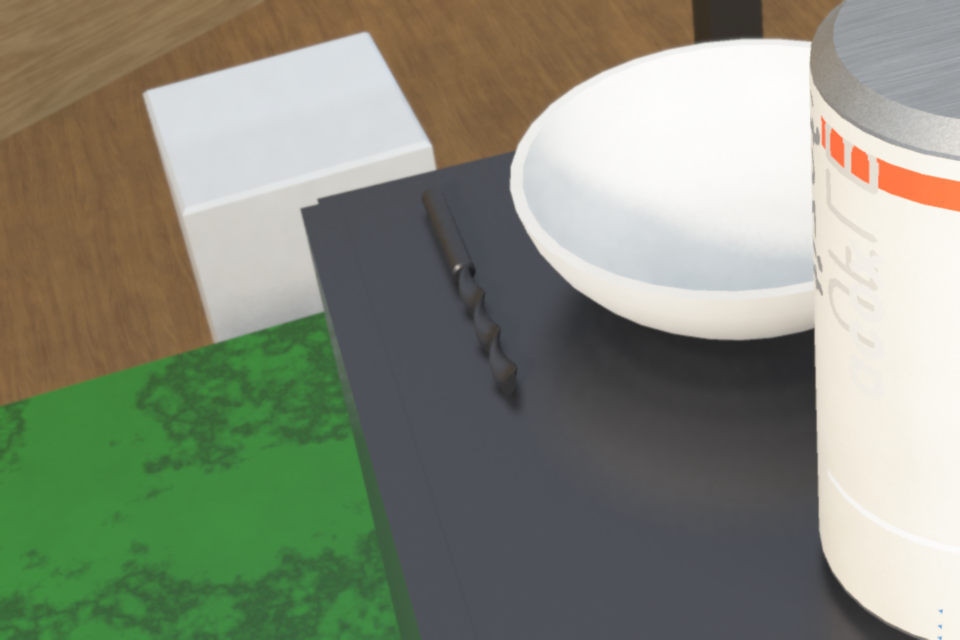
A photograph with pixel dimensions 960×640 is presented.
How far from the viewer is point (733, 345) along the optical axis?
439 mm

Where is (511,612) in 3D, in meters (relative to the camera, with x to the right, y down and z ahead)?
(0.007, 0.061, 0.381)

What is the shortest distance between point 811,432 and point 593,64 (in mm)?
2433

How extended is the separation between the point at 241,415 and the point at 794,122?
1.643 feet

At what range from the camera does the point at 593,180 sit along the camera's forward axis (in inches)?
18.75

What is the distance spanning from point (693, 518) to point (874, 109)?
0.423 ft

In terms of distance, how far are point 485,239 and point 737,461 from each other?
11.0 cm

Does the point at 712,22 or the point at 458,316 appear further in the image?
the point at 712,22

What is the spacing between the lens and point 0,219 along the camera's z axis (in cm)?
268.3

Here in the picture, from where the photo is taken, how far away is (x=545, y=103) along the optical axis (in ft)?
8.98

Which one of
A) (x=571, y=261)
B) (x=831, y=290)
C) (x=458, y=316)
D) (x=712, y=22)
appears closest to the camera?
(x=831, y=290)

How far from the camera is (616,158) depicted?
482 millimetres

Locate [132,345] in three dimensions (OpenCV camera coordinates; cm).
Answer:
(-45.6, 3.3, 240.2)

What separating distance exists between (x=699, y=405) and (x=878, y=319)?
4.41 inches

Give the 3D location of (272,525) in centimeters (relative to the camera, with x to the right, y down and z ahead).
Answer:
(-9.8, 9.7, 86.3)

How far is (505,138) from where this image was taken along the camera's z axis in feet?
8.78

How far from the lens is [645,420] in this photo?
16.62 inches

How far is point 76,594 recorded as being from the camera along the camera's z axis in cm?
84.4

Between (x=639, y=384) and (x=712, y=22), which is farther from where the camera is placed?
(x=712, y=22)

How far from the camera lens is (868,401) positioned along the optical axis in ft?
1.08

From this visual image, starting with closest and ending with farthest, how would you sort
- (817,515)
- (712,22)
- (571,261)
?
(817,515), (571,261), (712,22)

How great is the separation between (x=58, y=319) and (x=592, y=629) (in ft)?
7.14
